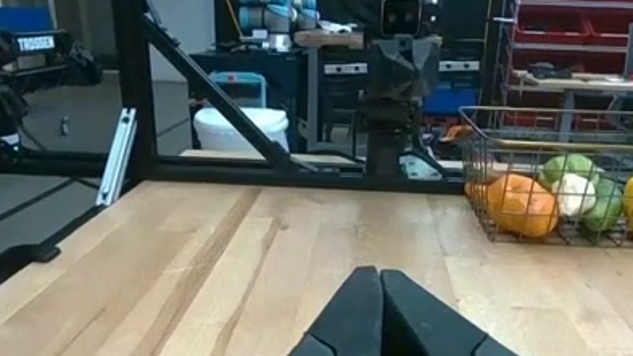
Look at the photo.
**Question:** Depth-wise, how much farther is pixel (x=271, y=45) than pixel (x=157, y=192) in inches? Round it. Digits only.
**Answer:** 77

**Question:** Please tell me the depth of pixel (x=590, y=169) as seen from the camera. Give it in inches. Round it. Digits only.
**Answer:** 24

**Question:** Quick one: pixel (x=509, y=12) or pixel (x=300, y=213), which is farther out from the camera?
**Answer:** pixel (x=509, y=12)

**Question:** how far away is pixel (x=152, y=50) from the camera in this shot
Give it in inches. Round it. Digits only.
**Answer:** 29

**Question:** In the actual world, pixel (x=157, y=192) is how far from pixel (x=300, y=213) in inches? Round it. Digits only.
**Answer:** 9

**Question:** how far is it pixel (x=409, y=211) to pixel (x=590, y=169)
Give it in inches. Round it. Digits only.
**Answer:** 9

